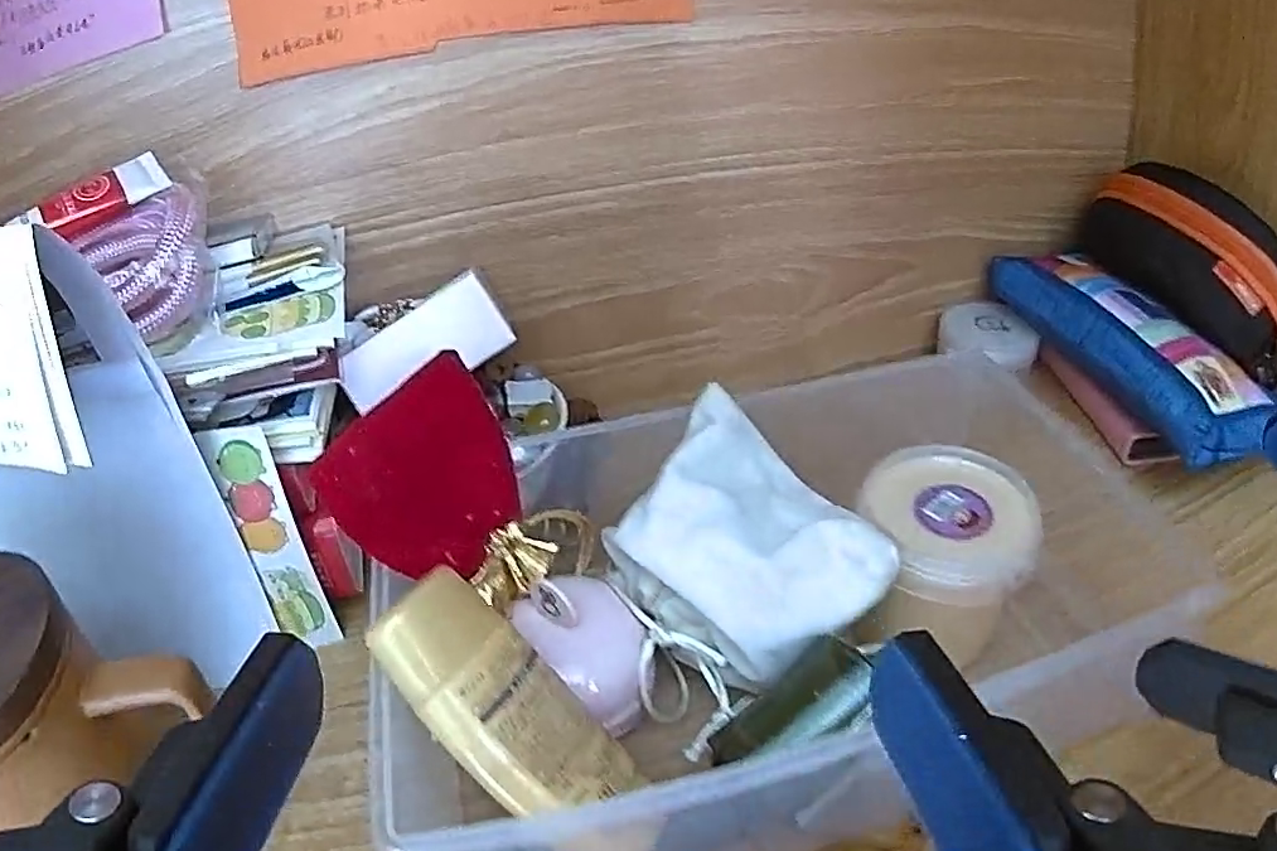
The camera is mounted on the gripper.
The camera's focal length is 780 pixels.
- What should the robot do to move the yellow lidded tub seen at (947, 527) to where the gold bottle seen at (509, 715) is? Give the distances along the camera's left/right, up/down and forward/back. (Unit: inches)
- 5.5 in left / 1.8 in down / 1.6 in back
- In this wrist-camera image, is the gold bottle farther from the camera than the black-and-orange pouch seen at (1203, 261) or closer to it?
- Closer
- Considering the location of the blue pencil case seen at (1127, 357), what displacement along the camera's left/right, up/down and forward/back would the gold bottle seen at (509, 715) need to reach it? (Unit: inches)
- 11.7 in right / 4.6 in up / 5.3 in forward
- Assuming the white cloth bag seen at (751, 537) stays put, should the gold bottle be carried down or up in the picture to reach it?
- Up
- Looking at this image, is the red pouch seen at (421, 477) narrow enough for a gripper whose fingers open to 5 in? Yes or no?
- Yes
